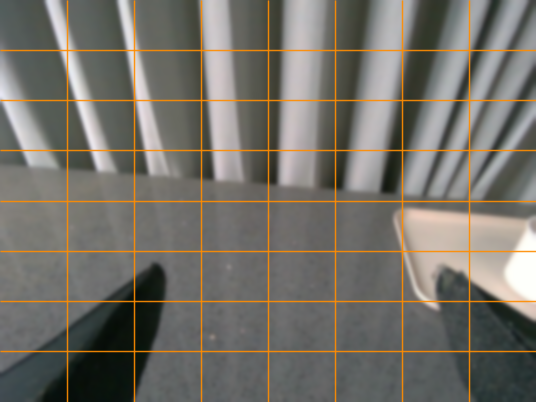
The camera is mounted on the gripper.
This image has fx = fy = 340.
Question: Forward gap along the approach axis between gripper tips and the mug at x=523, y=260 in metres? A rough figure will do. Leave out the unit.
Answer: 0.23

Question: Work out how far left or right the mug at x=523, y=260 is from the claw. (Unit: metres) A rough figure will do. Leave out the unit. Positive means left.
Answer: -0.30

